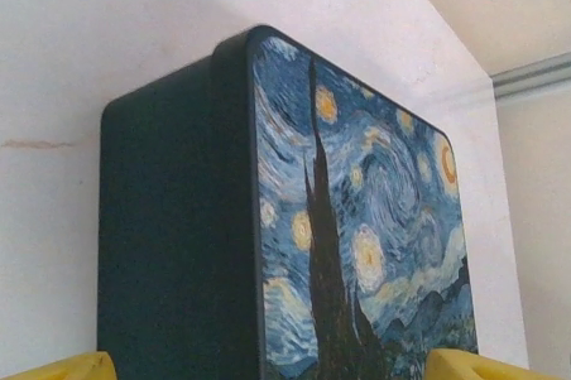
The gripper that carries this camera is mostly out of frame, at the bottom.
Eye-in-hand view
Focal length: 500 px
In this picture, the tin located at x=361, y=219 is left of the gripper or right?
Right.

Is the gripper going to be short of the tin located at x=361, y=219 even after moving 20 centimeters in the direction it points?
No.

